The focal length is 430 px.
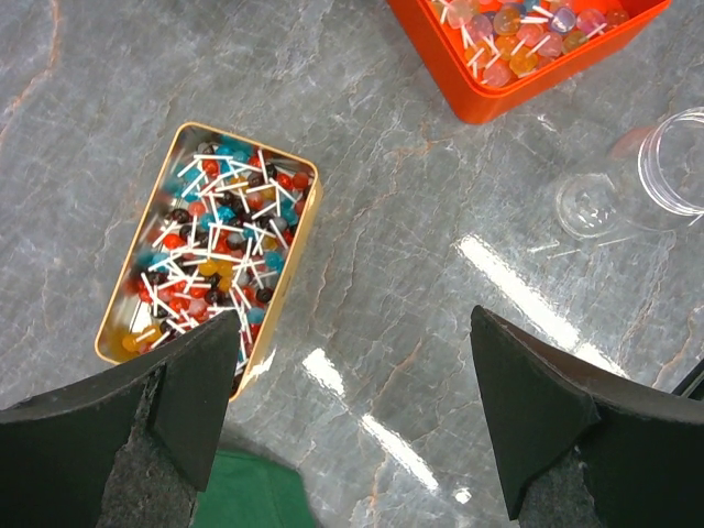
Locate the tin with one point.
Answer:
[287, 284]

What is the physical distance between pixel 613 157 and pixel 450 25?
0.183m

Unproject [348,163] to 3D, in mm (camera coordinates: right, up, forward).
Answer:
(-9, 89, 377)

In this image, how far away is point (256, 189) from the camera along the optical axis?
35.2cm

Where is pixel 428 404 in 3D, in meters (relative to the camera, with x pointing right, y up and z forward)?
(0.059, -0.116, 0.361)

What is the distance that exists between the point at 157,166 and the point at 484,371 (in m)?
0.346

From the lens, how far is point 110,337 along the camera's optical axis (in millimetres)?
333

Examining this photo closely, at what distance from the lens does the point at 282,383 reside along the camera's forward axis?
14.25 inches

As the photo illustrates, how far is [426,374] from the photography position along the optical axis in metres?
0.363

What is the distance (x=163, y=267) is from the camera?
1.159ft

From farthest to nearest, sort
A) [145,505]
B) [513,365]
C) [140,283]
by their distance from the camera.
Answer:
[140,283] → [513,365] → [145,505]

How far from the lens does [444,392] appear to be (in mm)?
362

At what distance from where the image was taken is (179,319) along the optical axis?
0.349m

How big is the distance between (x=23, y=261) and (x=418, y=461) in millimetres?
379

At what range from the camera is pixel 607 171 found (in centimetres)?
37.5

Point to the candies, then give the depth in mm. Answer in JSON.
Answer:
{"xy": [213, 242], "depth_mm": 348}

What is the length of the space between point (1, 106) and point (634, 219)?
567 millimetres

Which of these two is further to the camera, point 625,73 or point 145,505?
point 625,73

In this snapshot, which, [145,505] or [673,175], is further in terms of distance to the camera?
[673,175]
